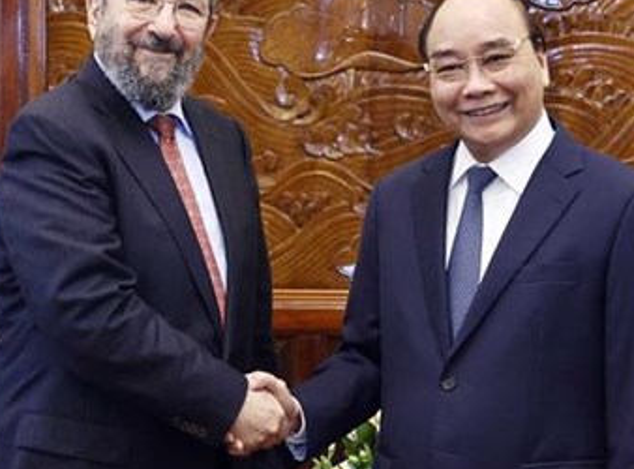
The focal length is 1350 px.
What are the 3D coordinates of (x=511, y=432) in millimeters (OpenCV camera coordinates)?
(253, 258, 1751)

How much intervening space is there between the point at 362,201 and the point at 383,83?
0.28 metres

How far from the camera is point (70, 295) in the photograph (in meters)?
1.77

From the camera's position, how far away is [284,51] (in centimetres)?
319

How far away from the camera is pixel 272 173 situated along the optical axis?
3.22 meters

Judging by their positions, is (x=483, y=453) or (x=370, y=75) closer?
(x=483, y=453)

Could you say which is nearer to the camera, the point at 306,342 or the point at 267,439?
the point at 267,439

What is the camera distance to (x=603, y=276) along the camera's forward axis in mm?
1790

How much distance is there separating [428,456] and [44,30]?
5.77 feet

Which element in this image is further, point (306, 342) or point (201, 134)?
point (306, 342)

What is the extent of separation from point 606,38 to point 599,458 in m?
1.65

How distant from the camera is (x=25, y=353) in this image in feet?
6.13

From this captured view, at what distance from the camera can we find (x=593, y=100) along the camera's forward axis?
3.21 metres

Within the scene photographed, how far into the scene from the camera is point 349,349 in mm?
2085

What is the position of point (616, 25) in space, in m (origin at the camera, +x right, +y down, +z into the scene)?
(0.71, -0.50, 3.20)

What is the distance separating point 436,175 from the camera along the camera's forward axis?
1.97 m

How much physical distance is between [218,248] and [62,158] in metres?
0.27

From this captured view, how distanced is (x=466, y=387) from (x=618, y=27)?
65.4 inches

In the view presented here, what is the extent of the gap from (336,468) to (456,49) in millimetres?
934

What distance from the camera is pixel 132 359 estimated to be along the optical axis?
5.80ft

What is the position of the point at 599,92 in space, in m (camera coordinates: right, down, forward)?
(0.67, -0.34, 3.21)
